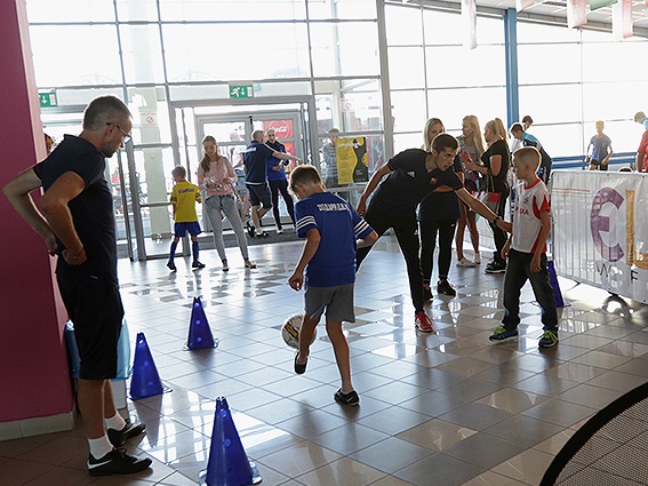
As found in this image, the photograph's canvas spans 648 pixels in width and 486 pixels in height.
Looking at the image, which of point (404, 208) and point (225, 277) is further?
point (225, 277)

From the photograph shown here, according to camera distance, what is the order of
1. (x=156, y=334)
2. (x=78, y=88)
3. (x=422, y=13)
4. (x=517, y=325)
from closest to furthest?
(x=517, y=325), (x=156, y=334), (x=78, y=88), (x=422, y=13)

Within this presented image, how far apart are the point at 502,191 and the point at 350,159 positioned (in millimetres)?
6563

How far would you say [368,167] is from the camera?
48.6ft

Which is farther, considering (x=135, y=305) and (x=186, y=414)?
(x=135, y=305)

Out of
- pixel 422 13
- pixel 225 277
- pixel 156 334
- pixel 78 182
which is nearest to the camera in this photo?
pixel 78 182

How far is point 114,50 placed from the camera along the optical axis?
13757mm

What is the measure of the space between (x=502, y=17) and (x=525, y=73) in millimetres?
1672

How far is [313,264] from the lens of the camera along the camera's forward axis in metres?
4.51

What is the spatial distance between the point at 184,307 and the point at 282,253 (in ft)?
12.5

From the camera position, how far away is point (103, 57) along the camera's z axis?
541 inches

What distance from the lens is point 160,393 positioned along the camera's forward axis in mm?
5171

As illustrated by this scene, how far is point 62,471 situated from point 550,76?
18.9 metres

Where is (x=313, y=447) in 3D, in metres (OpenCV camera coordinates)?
(-0.05, 1.15, 3.98)

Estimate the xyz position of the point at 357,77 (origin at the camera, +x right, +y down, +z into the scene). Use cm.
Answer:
(70, -340, 1469)

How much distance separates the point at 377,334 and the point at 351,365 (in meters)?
0.88

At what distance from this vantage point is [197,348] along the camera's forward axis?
6328 millimetres

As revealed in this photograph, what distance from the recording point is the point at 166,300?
8.75 meters

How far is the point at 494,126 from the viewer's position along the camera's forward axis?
27.0 feet

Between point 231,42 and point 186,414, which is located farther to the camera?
point 231,42

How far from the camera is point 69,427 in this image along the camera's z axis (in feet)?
15.2

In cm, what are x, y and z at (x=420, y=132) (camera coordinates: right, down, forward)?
(256, -295, 1882)

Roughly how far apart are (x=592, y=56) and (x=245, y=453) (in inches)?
782
